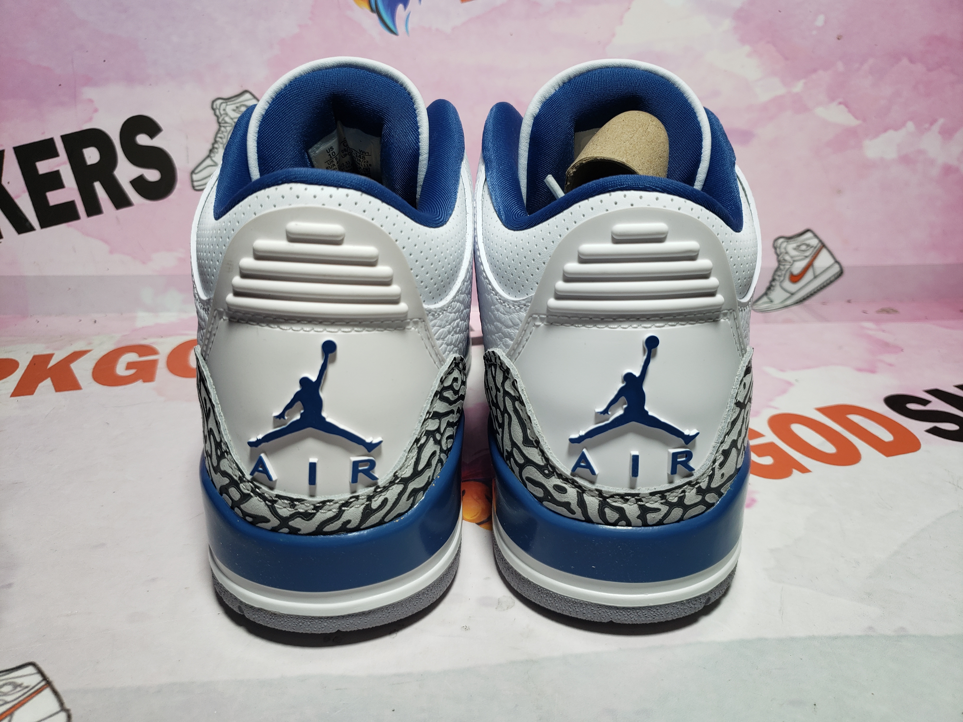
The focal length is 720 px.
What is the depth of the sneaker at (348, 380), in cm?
32.7
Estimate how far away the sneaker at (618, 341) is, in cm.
33.0
